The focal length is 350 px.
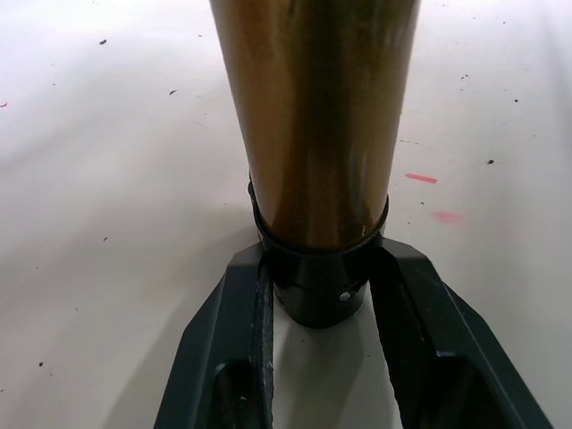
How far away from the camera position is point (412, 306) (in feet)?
0.214

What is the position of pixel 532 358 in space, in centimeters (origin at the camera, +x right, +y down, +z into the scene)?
(6.2, 3.7, 8.7)

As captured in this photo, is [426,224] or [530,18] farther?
[530,18]

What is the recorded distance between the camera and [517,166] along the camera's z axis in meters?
0.130

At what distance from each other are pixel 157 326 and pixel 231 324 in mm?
45

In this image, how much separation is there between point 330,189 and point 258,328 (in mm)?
28

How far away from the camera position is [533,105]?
154 millimetres

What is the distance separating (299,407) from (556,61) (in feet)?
0.669

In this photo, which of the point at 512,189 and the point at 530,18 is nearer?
the point at 512,189

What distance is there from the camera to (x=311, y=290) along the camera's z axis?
8.3 centimetres

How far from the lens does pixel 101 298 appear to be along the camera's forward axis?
0.103 metres

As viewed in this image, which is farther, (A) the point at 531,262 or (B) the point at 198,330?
(A) the point at 531,262

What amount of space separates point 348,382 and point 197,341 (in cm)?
4.5

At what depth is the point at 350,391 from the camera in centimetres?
8.6

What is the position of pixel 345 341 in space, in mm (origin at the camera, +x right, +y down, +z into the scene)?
(16, 35, 94)

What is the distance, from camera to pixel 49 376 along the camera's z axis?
0.090 meters

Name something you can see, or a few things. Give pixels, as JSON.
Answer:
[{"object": "brass barrel", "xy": [313, 117]}]

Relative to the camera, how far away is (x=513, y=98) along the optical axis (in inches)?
6.22
